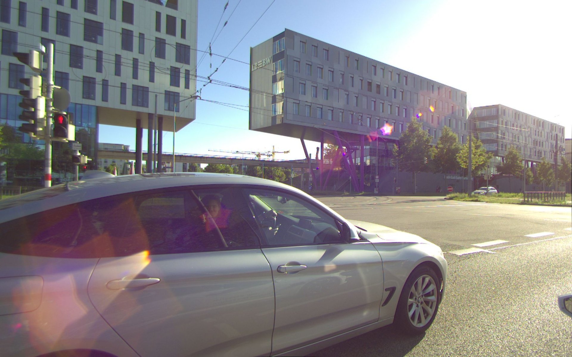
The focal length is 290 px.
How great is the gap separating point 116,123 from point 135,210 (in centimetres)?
5494

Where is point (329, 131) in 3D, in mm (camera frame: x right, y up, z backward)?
(8888, 10094, -62572)

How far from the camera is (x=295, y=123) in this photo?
53481 millimetres

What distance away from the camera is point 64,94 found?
7307 millimetres

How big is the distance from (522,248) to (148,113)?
43.2m

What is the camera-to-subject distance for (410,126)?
53.9 metres

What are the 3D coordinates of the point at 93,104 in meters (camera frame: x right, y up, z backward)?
(-24.60, 9.19, -37.00)

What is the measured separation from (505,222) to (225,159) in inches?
2455

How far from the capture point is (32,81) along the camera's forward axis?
267 inches

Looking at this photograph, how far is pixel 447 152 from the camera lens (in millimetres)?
57908

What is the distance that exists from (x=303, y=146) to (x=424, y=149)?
27296 mm

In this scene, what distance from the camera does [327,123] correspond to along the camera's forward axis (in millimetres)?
57423

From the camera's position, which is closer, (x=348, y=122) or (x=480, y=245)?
(x=480, y=245)

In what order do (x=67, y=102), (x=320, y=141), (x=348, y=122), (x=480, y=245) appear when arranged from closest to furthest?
1. (x=480, y=245)
2. (x=67, y=102)
3. (x=348, y=122)
4. (x=320, y=141)

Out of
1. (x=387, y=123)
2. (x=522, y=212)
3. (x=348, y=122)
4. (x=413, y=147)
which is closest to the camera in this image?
(x=522, y=212)

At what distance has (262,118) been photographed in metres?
56.4

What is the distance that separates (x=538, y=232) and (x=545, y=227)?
149 centimetres

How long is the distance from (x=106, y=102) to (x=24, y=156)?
34.6ft

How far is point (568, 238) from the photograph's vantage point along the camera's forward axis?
26.5ft

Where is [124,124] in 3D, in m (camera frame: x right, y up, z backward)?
(-27.91, 9.17, -49.84)

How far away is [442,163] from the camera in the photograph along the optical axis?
58.3 m

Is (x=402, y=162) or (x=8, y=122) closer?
(x=8, y=122)

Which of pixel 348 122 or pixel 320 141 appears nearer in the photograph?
pixel 348 122
